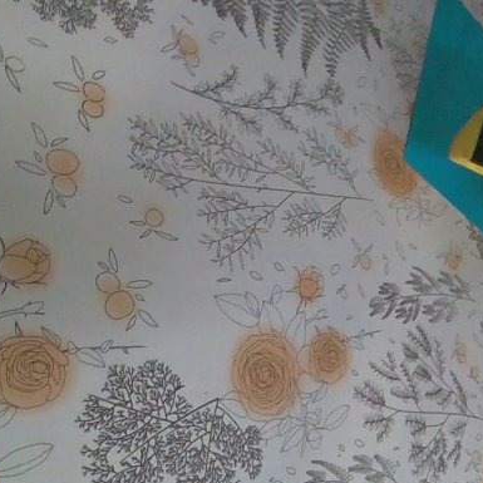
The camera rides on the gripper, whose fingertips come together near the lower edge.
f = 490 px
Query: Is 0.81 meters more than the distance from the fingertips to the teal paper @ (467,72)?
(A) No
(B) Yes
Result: B
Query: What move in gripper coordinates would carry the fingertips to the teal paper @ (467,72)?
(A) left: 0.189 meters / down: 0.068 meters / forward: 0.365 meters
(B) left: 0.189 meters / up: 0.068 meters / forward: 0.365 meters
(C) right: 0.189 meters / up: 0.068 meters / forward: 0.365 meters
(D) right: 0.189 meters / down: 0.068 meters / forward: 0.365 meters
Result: C
